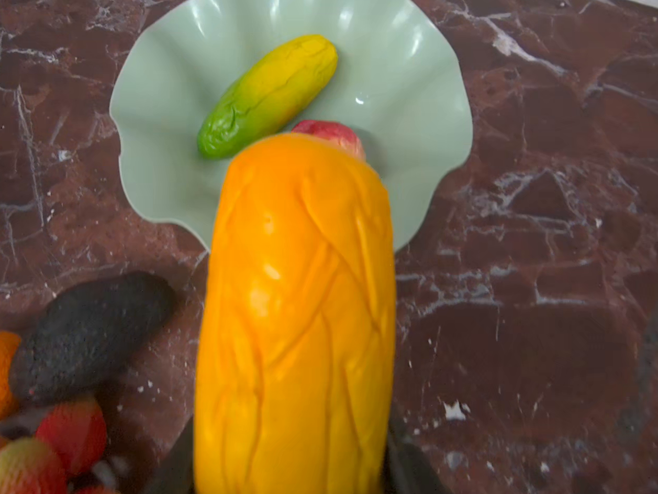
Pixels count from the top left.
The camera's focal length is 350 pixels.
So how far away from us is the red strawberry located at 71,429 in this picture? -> approx. 18.4 cm
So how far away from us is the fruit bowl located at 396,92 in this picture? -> approx. 26.4 cm
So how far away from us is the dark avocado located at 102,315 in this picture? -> approx. 19.4 cm
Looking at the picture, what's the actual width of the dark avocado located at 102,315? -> approx. 5.2 cm
